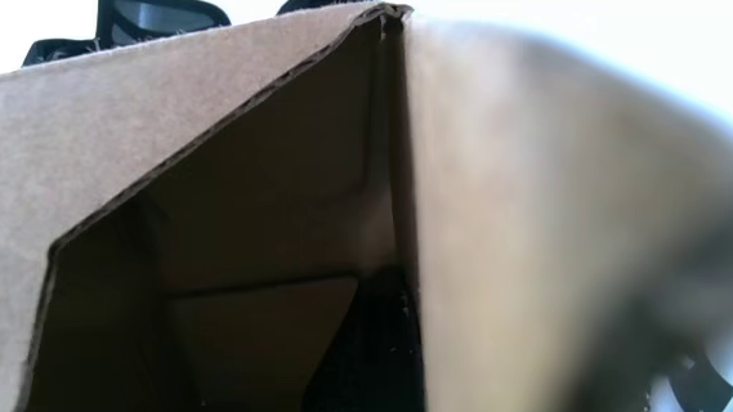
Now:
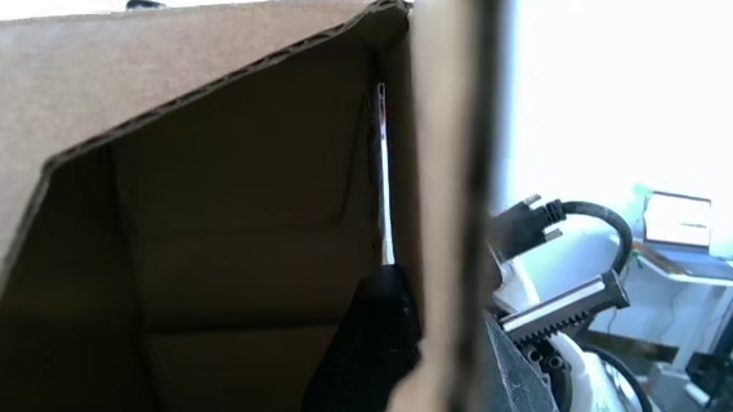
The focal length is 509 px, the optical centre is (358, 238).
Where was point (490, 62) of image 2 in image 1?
moved
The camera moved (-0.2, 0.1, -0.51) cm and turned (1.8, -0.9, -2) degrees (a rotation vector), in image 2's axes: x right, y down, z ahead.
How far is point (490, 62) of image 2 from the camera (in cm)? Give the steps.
Match in image 1: it moved, so can't triangulate
Depth by eye ≈ 6.9 cm
